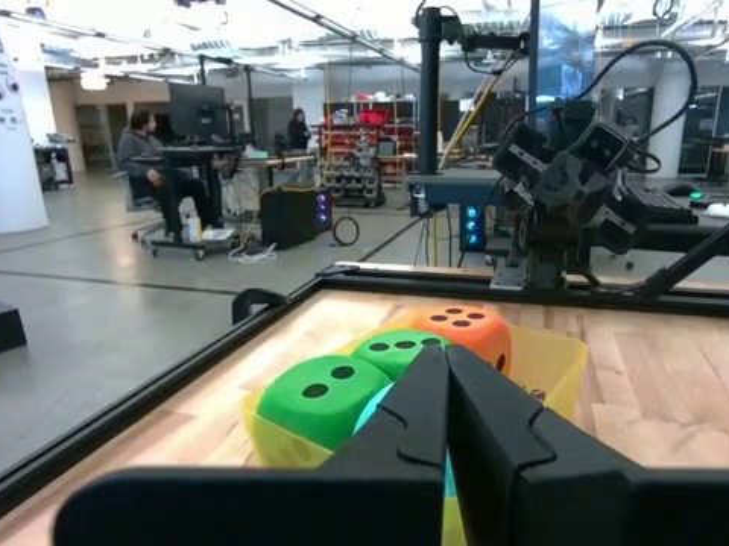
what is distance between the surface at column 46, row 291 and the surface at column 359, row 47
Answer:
Around 13.7 ft.
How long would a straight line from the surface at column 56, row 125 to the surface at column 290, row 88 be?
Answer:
Around 10.3 ft.
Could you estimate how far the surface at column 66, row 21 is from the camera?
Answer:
Around 19.1 ft.
